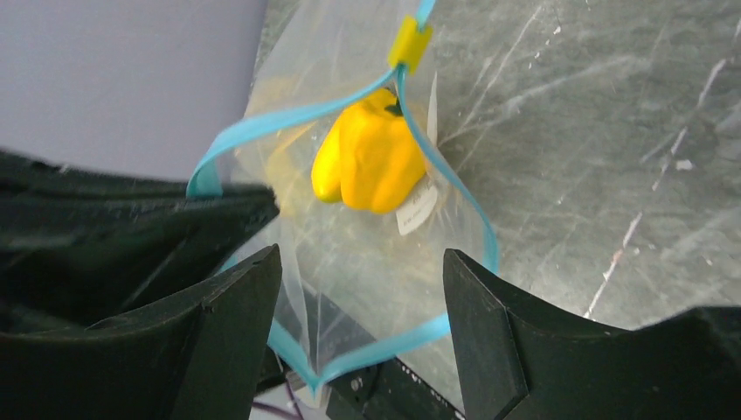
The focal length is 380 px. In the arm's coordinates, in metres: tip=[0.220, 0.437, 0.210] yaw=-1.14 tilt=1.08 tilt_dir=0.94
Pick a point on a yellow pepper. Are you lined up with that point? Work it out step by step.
Yellow pepper: pixel (369, 161)
Going straight down, the gripper lands at: (541, 234)
Offset right in the picture ≈ -0.089 m
Offset up in the picture ≈ 0.054 m
Picture right, in the arm's axes = (cos(yaw), sin(yaw)) = (cos(-1.14), sin(-1.14)) = (0.418, -0.909)
Picture up, in the arm's axes = (-sin(yaw), cos(yaw)) = (0.909, 0.418)
Move = offset right · picture right + offset up · picture up = -0.089 · (0.418, -0.909) + 0.054 · (0.909, 0.418) = (0.012, 0.103) m
New position = tip + move = (0.220, 0.437) + (0.012, 0.103) = (0.232, 0.540) m
Distance to move = √(0.012² + 0.103²) = 0.104 m
Lined up (within 0.02 m)? 0.104 ≥ 0.02, so no
